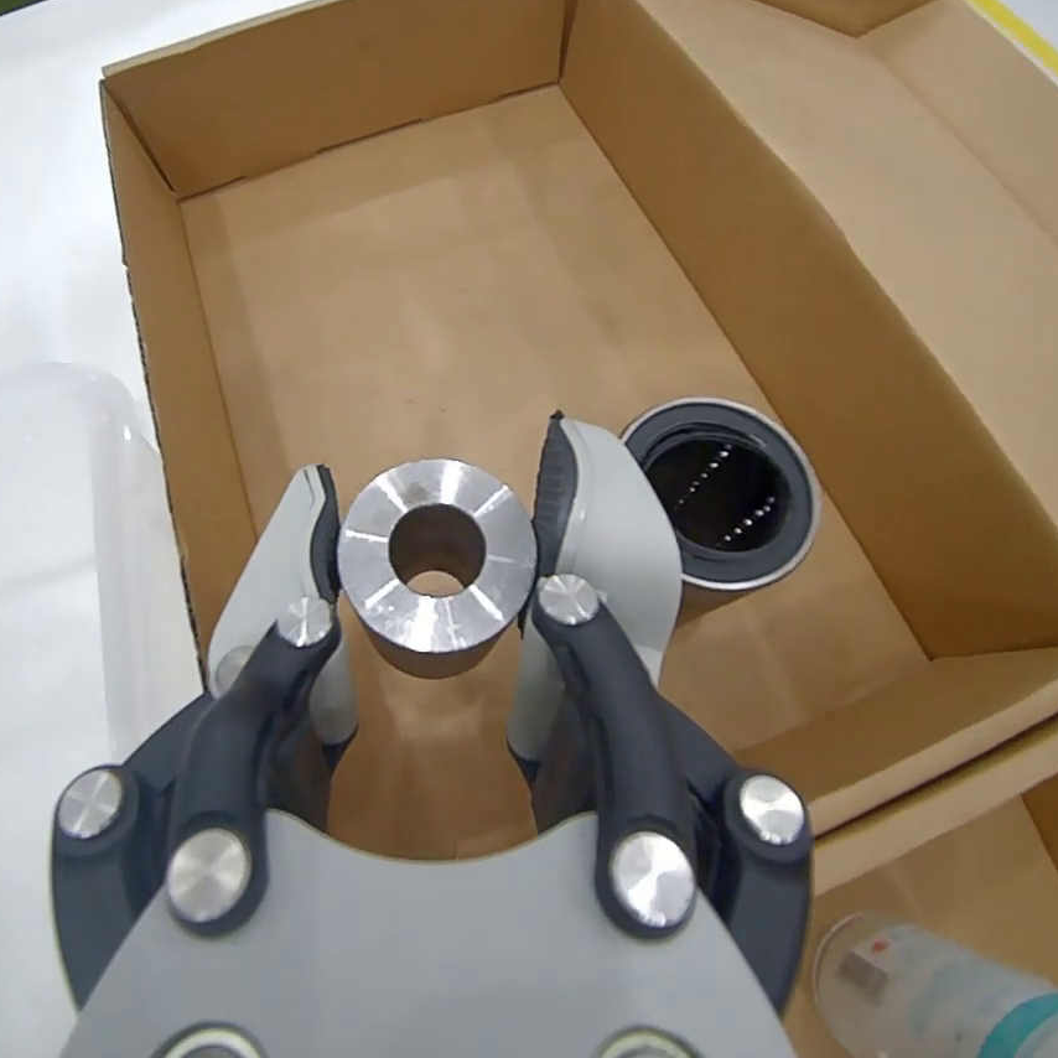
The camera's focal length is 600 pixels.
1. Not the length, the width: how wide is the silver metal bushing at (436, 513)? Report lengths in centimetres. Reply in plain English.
About 3.7 cm, judging by the image.
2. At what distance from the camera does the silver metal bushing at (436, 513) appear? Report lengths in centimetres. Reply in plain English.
Approximately 11.6 cm.
